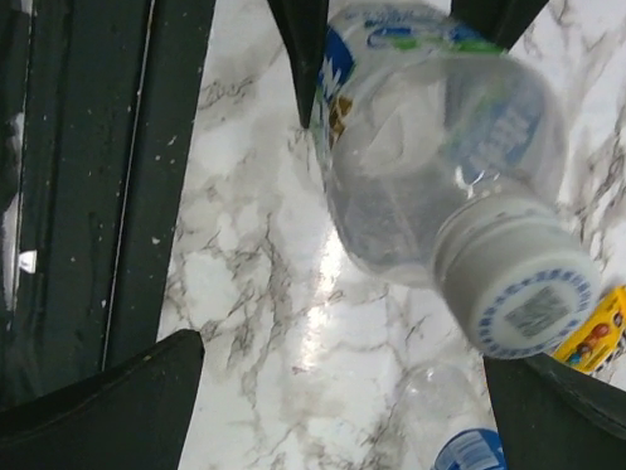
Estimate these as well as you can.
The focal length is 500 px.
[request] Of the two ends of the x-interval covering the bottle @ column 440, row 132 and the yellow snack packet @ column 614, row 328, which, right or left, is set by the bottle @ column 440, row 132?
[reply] Left.
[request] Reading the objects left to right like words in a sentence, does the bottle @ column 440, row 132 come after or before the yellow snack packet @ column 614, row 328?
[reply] Before.
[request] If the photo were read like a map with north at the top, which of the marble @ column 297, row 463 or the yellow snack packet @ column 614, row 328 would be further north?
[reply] The yellow snack packet.
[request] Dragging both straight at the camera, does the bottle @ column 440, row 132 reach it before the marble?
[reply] Yes.
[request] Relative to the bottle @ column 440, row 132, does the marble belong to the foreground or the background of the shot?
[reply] The background.
